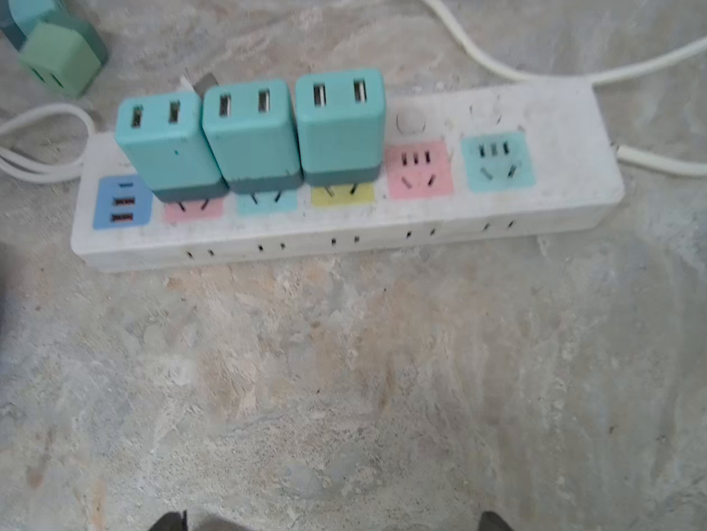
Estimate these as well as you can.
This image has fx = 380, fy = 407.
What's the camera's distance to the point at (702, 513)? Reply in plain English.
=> The camera sees the point at (702, 513) at a depth of 18.3 cm.
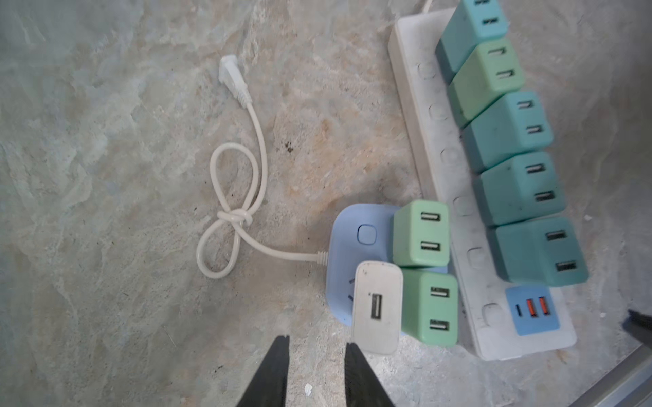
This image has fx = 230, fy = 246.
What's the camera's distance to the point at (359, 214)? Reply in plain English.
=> The camera sees the point at (359, 214) at a depth of 19.4 cm.
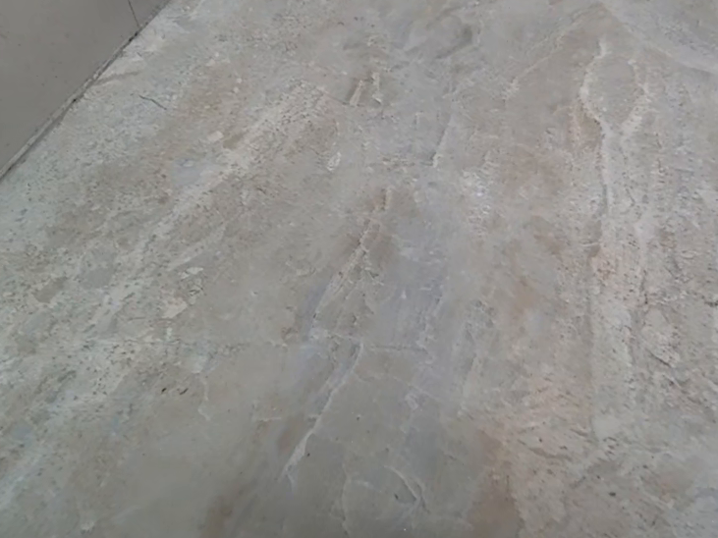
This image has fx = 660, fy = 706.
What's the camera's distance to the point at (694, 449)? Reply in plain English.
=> The camera sees the point at (694, 449) at a depth of 18.1 cm.
